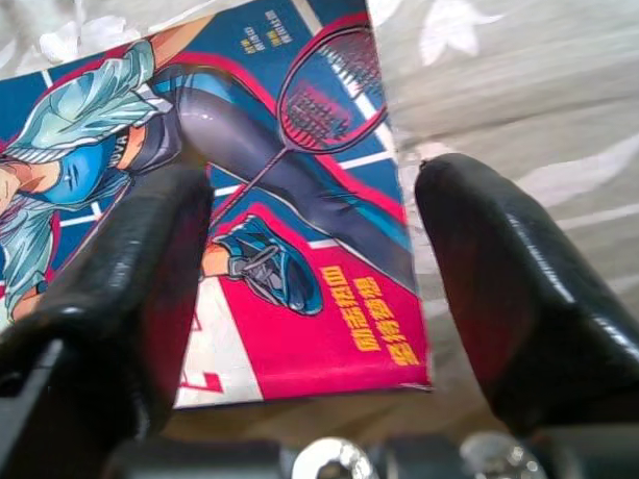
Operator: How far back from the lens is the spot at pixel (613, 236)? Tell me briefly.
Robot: From where the picture was taken, the spot at pixel (613, 236) is about 11.9 centimetres away.
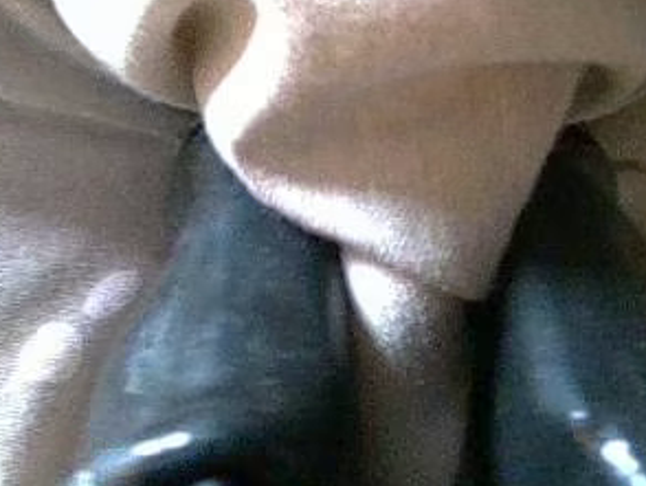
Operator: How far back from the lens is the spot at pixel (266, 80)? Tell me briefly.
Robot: From where the picture was taken, the spot at pixel (266, 80) is about 5.4 centimetres away.
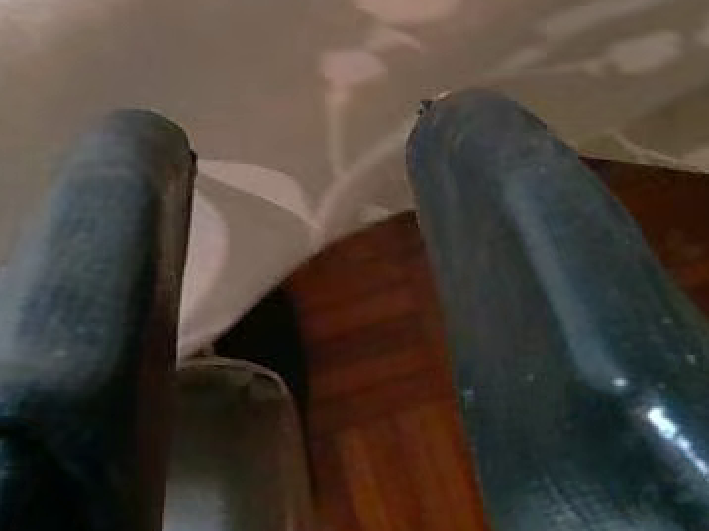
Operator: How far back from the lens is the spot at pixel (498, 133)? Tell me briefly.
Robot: From where the picture was taken, the spot at pixel (498, 133) is about 8.1 centimetres away.
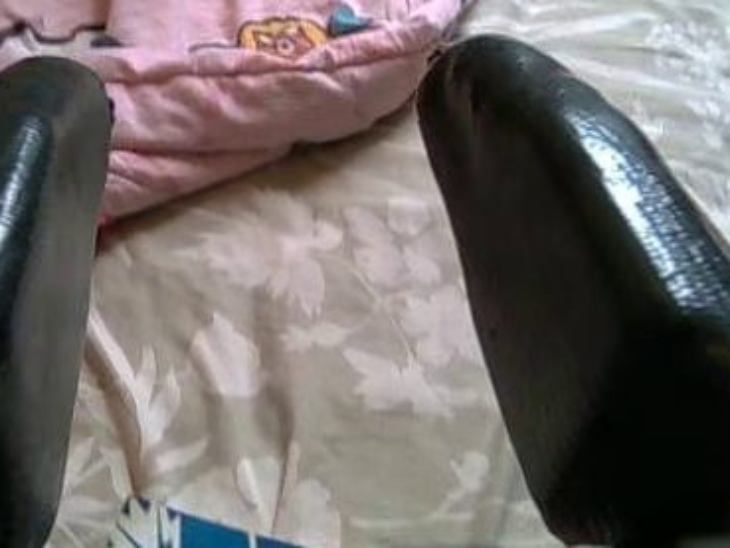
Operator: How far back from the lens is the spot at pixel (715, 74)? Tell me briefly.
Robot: From where the picture was taken, the spot at pixel (715, 74) is about 60.4 centimetres away.
